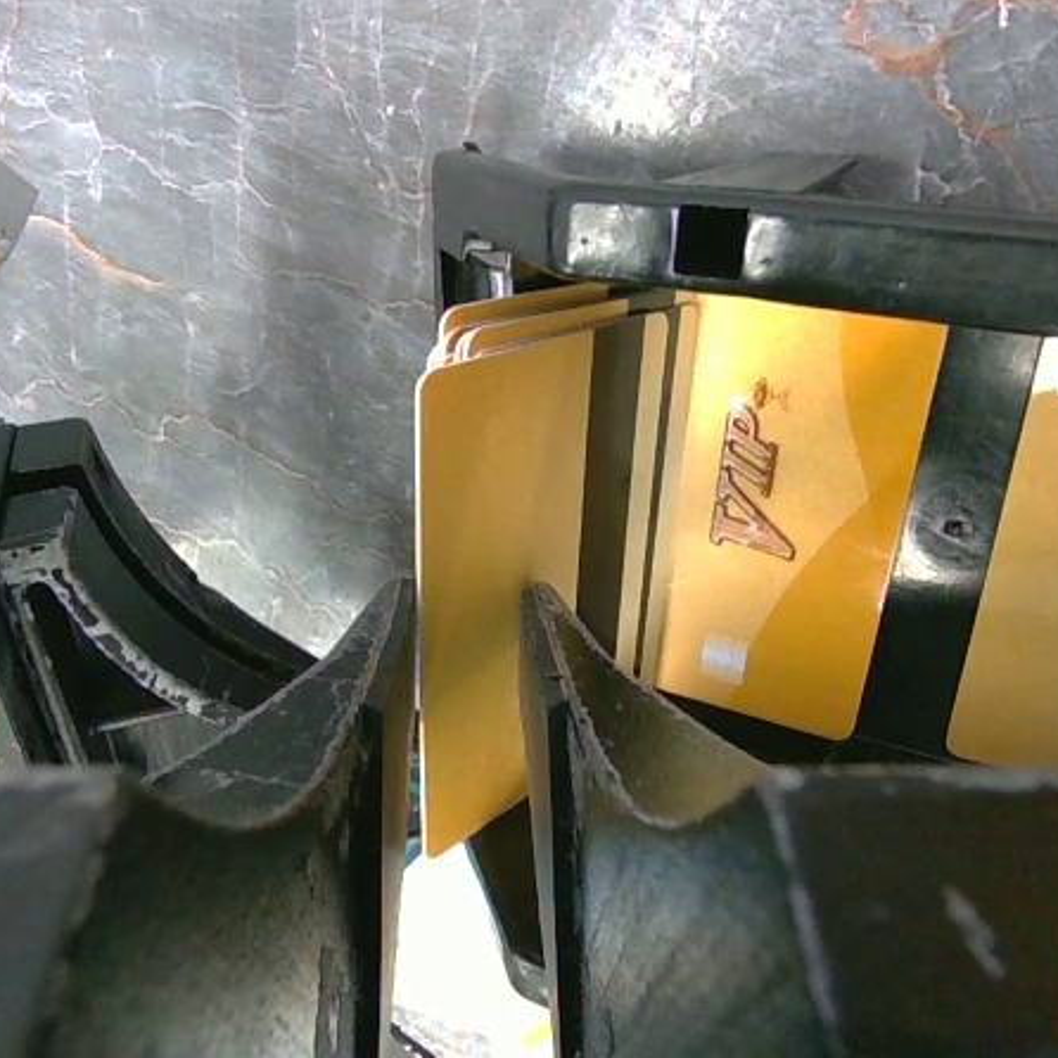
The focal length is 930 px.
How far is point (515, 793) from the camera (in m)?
0.161
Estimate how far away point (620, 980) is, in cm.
6.2
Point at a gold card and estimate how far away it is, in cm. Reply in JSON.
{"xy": [791, 477], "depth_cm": 16.5}
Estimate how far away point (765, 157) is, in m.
0.156
